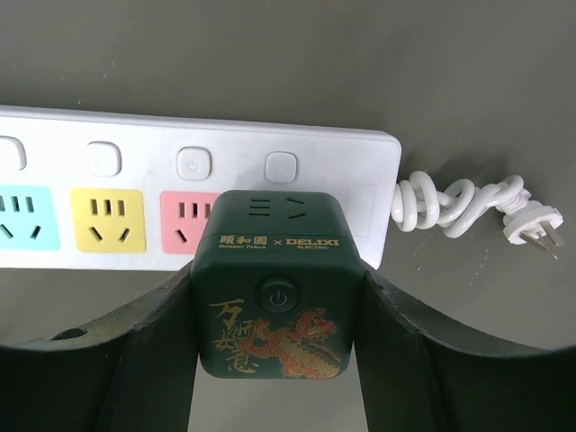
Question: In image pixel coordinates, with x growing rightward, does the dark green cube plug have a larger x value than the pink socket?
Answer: Yes.

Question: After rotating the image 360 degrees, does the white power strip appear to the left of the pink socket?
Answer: No.

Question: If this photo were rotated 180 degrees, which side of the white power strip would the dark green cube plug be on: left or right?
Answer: Right.

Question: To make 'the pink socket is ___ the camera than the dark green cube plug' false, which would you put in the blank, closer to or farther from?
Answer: Closer to.

